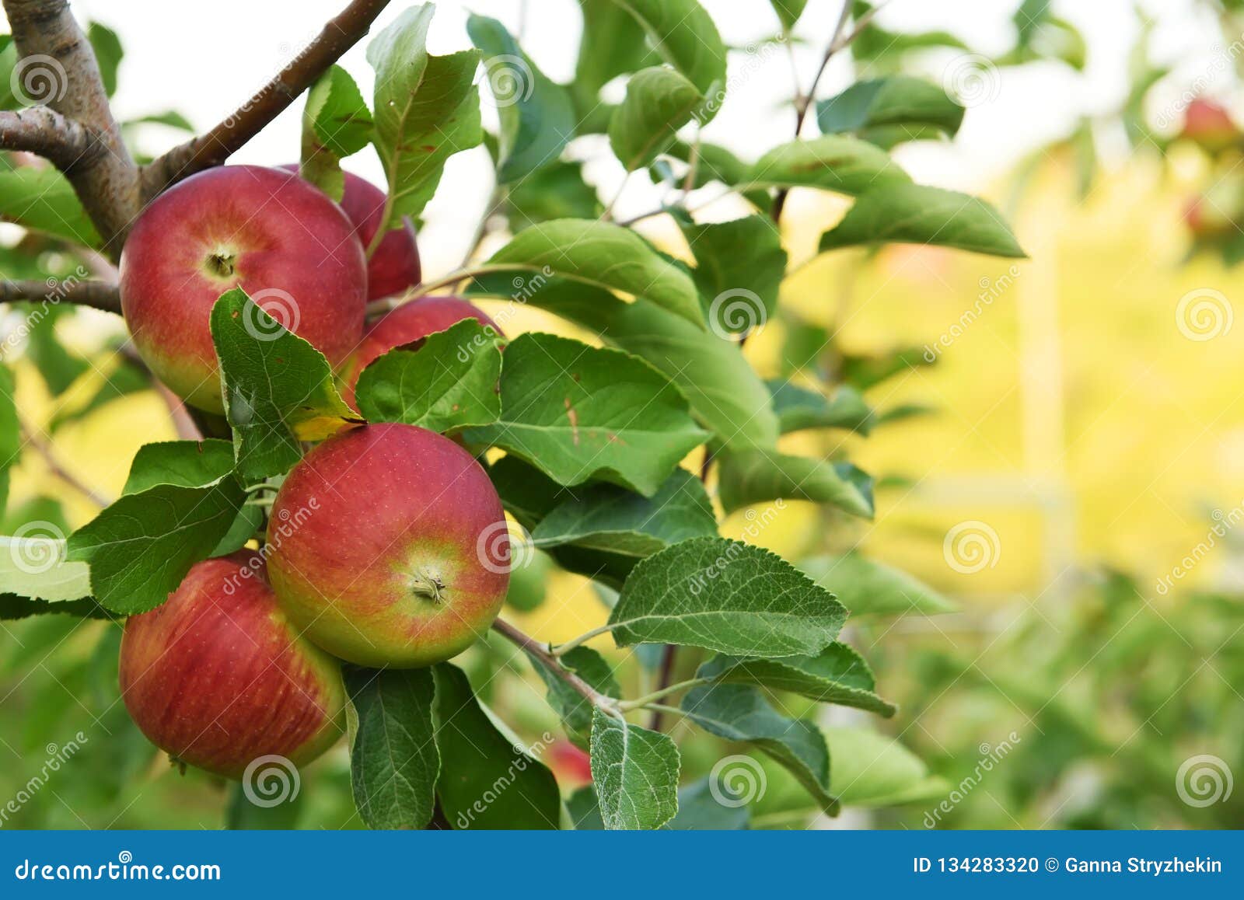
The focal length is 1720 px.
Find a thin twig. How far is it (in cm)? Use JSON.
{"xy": [555, 665], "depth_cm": 53.7}
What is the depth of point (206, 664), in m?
0.509
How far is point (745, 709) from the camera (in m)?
0.565
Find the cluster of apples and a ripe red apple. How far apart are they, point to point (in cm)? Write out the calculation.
Cluster of apples: at (335, 514), depth: about 49.0 cm
Ripe red apple: at (246, 255), depth: about 51.6 cm
Offset in the image plane: about 8.3 cm
Depth offset = 51.6 - 49.0 = 2.6 cm
Straight-line distance = sqrt(offset in the image plane^2 + depth offset^2) = sqrt(8.3^2 + 2.6^2) = 8.7 cm
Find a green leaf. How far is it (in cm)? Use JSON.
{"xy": [590, 416], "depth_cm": 54.5}
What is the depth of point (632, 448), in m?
0.546
